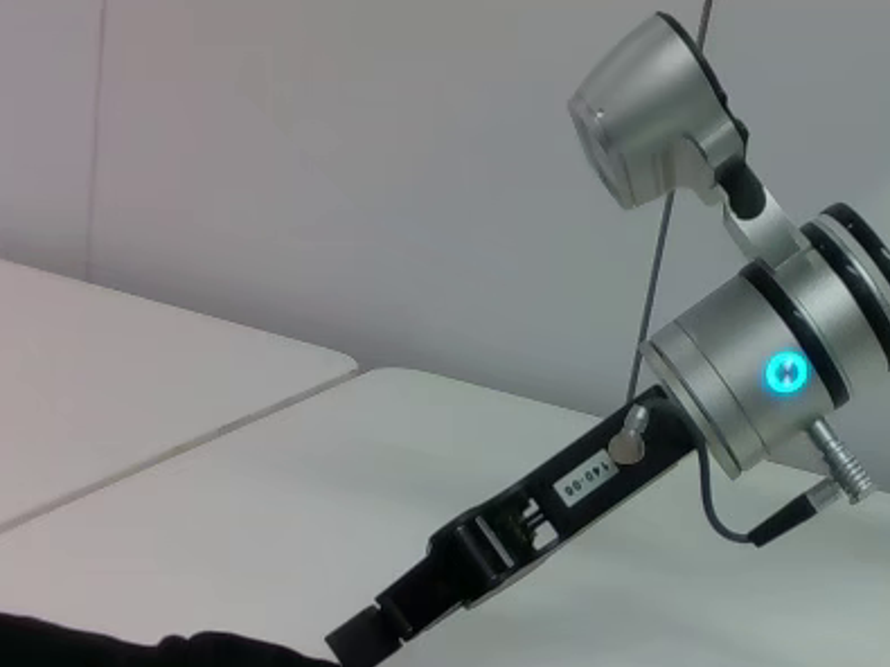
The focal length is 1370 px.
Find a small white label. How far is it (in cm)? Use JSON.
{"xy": [600, 467], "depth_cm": 47.3}
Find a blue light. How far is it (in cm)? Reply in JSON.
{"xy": [789, 370], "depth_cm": 45.2}
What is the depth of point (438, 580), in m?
0.474
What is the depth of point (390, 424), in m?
0.782
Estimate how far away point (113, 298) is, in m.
0.901
